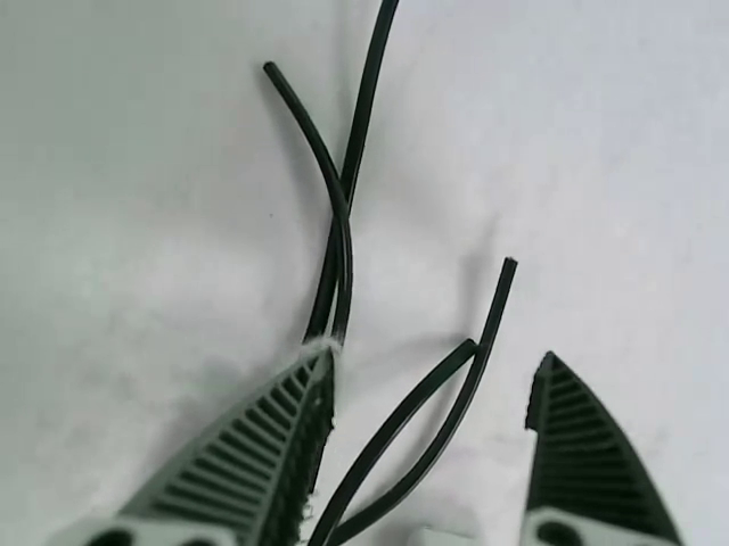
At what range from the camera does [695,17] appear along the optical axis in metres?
0.17

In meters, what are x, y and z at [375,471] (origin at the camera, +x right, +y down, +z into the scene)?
(0.003, 0.064, 0.168)

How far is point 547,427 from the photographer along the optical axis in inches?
3.80

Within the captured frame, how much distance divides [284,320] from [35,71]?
0.10 meters

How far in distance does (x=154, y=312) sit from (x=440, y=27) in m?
0.12

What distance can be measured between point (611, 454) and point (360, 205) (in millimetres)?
97

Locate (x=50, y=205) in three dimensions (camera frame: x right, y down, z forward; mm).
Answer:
(-88, -19, 144)

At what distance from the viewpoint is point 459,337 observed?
6.54 inches

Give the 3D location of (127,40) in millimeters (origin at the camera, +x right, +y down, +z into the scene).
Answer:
(-66, -65, 142)

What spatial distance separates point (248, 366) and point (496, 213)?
0.09 metres

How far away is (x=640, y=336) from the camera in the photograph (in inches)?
6.95

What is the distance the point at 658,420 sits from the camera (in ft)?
0.59

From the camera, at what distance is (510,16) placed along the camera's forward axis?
159 mm

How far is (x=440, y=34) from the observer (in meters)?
0.16

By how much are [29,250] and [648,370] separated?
19.9 centimetres

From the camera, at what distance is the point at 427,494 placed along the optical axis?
0.563 ft

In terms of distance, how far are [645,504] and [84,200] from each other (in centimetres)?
14.9

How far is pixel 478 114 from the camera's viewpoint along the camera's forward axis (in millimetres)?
160
